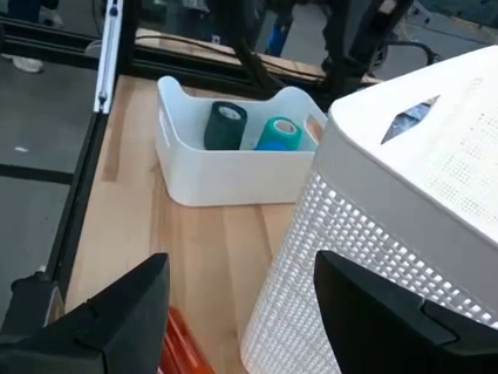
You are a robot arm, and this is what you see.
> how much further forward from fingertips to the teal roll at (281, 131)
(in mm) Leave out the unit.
350
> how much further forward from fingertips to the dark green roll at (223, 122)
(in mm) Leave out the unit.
357
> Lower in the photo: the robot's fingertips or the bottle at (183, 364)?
the bottle at (183, 364)
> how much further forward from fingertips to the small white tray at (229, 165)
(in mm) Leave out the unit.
267
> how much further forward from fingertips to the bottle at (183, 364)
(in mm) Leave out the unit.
114
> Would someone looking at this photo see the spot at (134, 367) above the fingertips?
no
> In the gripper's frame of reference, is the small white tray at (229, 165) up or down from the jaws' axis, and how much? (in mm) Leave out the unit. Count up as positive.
-34
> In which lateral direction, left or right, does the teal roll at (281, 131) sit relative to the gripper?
right
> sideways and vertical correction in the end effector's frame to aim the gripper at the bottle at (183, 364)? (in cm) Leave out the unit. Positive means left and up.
(+3.2, -13.6)
